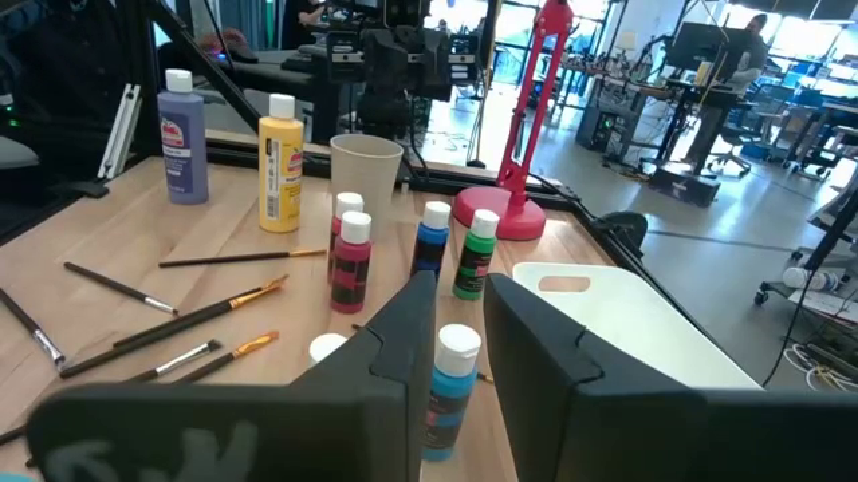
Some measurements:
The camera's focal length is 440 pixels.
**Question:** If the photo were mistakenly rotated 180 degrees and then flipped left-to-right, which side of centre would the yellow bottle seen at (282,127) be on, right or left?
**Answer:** left

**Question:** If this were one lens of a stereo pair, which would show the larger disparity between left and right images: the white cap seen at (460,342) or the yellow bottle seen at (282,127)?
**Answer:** the white cap

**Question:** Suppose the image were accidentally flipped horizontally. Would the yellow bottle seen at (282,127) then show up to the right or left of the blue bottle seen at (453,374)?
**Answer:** right

